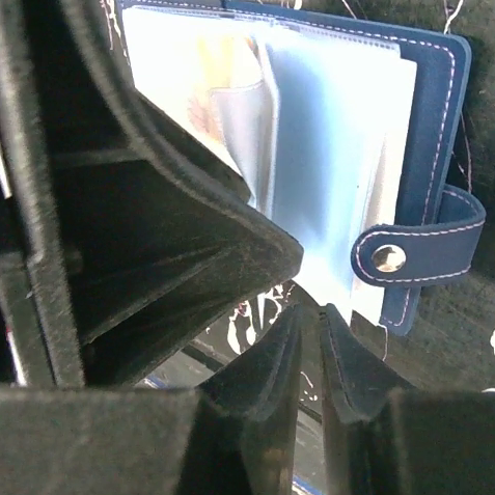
How far apart sideways are the gripper tips and the card holder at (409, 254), and in what direction? Round it. Write numbers in words.
right: three centimetres
